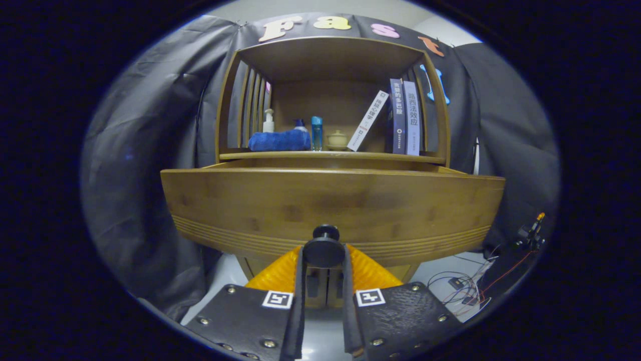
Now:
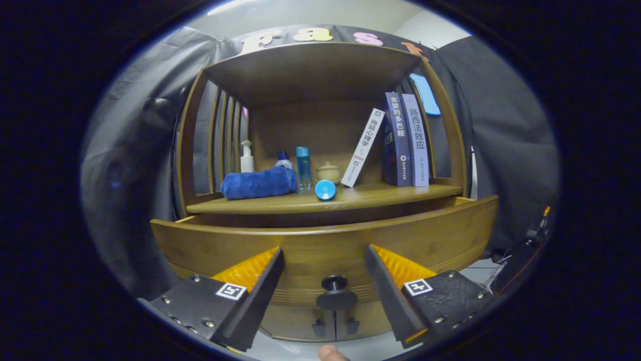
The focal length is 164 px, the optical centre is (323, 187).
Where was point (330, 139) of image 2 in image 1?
[341, 113]
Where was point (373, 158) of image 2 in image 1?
[378, 133]
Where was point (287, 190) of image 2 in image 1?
[302, 147]
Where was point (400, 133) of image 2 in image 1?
[399, 111]
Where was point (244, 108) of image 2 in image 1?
[268, 83]
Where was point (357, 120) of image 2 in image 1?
[366, 99]
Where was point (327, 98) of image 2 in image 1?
[342, 79]
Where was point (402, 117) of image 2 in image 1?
[401, 99]
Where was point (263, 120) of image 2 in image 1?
[283, 93]
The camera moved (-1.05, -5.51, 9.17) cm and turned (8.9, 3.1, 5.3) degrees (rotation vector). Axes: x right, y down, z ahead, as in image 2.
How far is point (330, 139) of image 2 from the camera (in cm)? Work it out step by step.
In image 1: (341, 113)
Lens distortion: too large to triangulate
Estimated depth ≈ 56.6 cm
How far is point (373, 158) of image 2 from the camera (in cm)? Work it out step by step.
In image 1: (378, 133)
Lens distortion: too large to triangulate
Estimated depth ≈ 56.3 cm
